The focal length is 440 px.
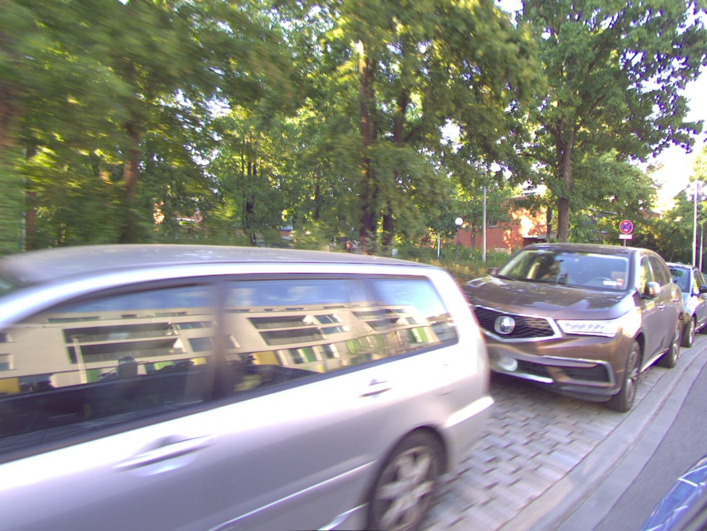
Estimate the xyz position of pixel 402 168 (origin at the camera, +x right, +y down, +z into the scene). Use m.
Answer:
(0.84, -1.62, 7.60)

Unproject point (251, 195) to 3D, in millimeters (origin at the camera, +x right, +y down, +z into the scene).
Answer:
(-4968, -3245, 21060)

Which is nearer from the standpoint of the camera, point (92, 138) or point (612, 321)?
point (612, 321)

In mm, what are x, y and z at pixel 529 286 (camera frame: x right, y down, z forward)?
(1924, 223, 4871)

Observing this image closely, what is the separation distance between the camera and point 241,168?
22.8 meters

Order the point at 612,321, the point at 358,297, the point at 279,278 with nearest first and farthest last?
1. the point at 279,278
2. the point at 358,297
3. the point at 612,321

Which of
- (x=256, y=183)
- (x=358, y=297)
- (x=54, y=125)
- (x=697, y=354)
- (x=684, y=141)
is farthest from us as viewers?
(x=256, y=183)

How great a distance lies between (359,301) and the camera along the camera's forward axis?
328 centimetres

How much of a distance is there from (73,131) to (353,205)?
17.8 ft

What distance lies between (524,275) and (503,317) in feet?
4.03

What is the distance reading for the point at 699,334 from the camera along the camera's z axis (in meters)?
9.47

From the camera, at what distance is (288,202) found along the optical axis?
1032 inches

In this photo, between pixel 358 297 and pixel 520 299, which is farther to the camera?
pixel 520 299

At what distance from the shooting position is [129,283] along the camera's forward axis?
1.49 metres

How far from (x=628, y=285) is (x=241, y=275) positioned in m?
4.83

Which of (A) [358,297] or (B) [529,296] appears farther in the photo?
(B) [529,296]

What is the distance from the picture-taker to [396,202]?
8133mm

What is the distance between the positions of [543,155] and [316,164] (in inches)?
388

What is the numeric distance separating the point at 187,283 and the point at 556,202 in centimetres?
1583

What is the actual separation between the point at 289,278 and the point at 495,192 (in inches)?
1687

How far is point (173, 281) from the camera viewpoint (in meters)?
1.58

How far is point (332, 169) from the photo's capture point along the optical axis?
9.51 metres

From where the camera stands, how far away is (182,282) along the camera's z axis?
1.60 m
